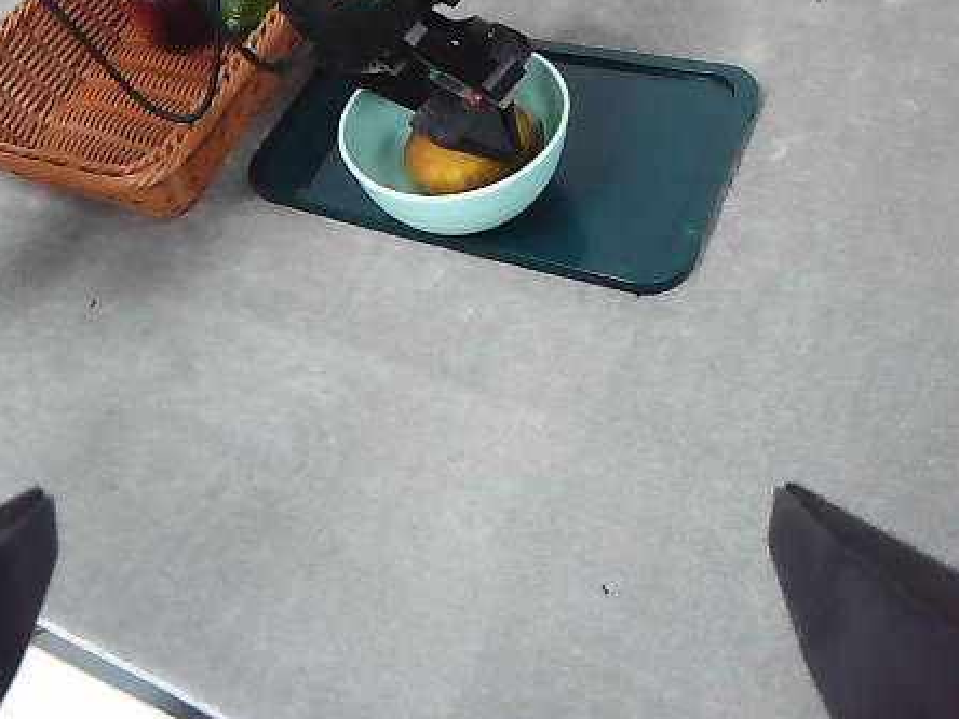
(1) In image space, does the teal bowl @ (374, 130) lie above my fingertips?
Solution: Yes.
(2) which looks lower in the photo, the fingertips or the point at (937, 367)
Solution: The fingertips.
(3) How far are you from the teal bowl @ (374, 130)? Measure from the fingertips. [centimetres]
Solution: Around 42.3 cm.
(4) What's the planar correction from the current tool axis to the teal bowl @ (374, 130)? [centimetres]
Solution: 2.1 cm left and 4.2 cm down.
